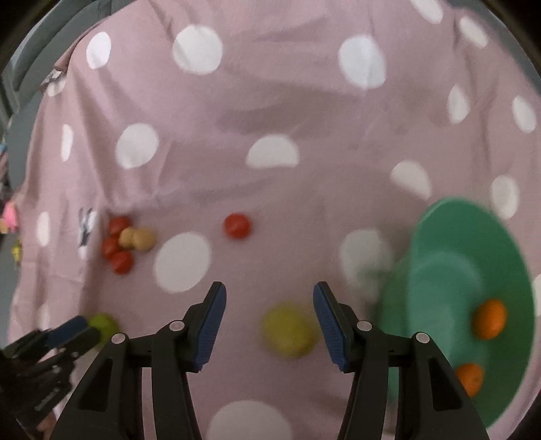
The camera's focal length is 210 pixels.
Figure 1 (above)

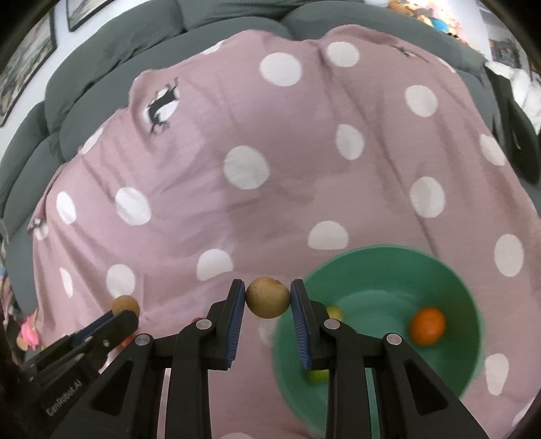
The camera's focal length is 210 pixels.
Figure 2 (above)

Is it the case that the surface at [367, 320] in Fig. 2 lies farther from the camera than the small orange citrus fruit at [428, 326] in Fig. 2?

Yep

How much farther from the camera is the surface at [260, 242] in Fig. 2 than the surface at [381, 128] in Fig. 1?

12.8 centimetres

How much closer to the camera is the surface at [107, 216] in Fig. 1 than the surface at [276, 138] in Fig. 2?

8.0 centimetres

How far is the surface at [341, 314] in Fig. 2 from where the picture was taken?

Roughly 21.8 centimetres

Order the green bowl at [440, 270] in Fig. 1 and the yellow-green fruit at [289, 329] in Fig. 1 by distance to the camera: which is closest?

The yellow-green fruit

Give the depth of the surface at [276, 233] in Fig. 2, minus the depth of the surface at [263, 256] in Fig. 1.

16.2 centimetres

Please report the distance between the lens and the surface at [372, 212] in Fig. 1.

Roughly 19.3 centimetres

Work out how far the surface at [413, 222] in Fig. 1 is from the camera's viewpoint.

Roughly 19.5 centimetres

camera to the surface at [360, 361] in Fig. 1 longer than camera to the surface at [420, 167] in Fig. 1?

Nope

